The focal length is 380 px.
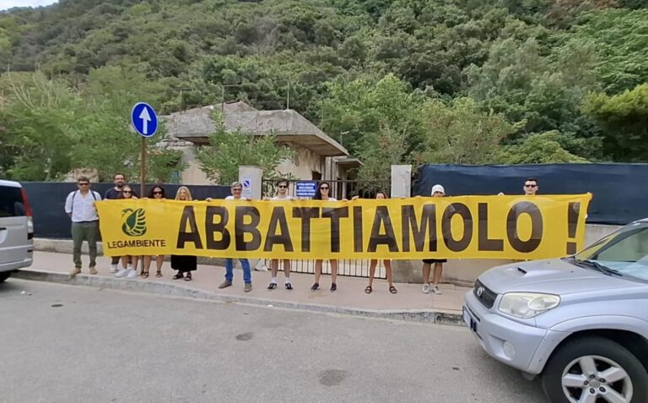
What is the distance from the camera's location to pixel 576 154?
18484mm

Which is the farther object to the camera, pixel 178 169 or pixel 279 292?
pixel 178 169

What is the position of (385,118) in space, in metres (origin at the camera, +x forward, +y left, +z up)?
(23.48, -3.79, 5.13)

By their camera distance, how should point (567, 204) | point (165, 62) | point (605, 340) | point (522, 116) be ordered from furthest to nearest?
1. point (165, 62)
2. point (522, 116)
3. point (567, 204)
4. point (605, 340)

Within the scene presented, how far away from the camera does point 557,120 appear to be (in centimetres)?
2075

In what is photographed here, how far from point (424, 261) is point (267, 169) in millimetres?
5415

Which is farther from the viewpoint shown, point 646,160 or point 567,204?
point 646,160

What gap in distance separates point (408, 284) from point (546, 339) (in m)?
3.97

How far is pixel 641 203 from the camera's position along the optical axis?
19.4 ft

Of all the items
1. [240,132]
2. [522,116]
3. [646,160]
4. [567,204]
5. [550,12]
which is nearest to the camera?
[567,204]

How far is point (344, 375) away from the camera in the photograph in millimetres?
3500

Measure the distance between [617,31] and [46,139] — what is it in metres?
35.4

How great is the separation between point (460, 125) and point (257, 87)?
24.4 meters

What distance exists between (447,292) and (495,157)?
10.9m

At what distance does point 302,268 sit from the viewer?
7770mm

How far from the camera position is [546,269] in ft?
11.8

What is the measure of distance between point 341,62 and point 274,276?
45.4 m

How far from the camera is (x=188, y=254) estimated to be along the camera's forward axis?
6.88m

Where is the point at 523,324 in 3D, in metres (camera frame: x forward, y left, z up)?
(2.98, -1.57, -0.97)

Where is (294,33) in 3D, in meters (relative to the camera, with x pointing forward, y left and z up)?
(60.78, 4.81, 26.95)

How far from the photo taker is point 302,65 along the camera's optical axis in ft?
149

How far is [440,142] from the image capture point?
16734mm

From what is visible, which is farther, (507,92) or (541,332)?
(507,92)
